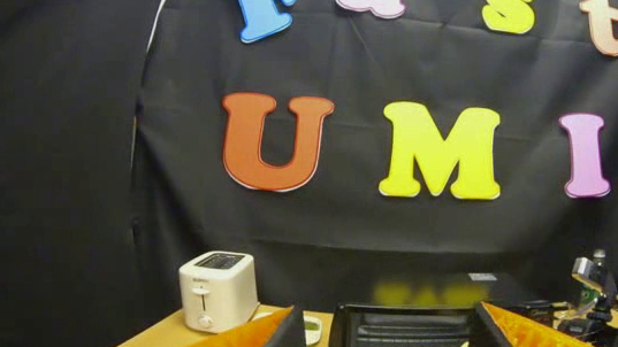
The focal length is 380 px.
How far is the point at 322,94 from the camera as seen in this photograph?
0.967 m

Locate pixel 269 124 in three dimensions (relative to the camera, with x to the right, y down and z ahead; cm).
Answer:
(-10.7, -14.6, 97.4)

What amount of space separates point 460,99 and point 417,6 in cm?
35.1

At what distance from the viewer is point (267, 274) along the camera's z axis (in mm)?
947

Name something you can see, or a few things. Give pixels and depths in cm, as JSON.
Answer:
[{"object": "oven", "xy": [402, 345], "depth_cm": 56.6}, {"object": "white toaster", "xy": [218, 290], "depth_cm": 64.5}]

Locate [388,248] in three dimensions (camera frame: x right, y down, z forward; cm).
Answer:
(19.4, 21.8, 89.5)

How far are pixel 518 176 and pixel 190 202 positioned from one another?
88.1 cm

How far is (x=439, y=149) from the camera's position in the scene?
89.8cm

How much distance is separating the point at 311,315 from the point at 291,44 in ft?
2.687

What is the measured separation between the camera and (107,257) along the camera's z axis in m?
0.873

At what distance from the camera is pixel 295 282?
0.934 metres

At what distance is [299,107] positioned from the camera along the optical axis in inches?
37.89

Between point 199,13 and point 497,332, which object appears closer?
point 497,332

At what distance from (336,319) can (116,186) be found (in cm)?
74.2

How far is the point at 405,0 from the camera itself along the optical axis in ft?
3.107

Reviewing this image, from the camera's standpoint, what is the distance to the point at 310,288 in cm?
92.6

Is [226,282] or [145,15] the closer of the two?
[226,282]

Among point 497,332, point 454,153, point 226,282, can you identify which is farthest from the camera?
point 454,153
